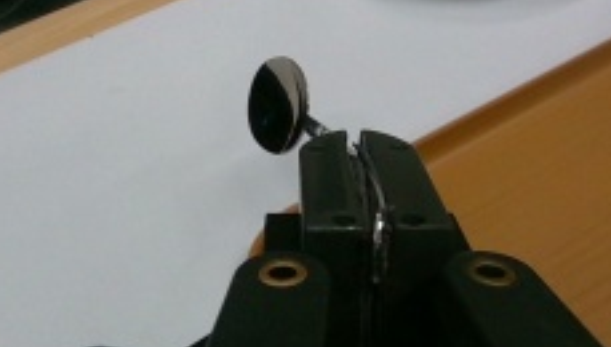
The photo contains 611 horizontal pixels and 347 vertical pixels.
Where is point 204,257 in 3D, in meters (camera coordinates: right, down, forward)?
(-0.046, 0.038, 0.261)

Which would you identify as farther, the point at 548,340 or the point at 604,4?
the point at 604,4

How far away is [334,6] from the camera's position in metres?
0.382

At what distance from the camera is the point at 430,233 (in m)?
0.082

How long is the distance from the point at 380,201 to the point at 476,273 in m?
0.020

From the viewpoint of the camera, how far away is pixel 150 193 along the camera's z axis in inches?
11.54

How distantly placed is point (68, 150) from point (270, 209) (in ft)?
0.433

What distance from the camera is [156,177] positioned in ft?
0.985

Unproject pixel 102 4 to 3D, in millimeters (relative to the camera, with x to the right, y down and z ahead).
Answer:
(-167, -140, 471)

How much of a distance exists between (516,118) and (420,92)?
5.4 centimetres

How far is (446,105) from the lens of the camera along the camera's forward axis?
30.3cm

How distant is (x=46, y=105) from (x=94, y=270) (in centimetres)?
14.1

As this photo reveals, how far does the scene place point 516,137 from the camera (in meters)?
0.276

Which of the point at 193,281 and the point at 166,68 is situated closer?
the point at 193,281

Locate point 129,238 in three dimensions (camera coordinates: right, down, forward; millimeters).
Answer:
(-84, 31, 275)

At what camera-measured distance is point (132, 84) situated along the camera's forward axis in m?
0.359

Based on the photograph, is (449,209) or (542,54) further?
(542,54)

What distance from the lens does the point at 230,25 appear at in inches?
15.20

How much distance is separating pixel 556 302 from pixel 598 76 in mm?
263

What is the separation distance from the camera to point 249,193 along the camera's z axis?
283mm

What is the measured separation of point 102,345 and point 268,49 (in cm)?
20.1

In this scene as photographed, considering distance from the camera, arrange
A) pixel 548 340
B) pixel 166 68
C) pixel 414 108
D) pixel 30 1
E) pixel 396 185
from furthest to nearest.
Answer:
pixel 30 1
pixel 166 68
pixel 414 108
pixel 396 185
pixel 548 340

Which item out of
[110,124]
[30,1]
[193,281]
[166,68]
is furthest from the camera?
[30,1]
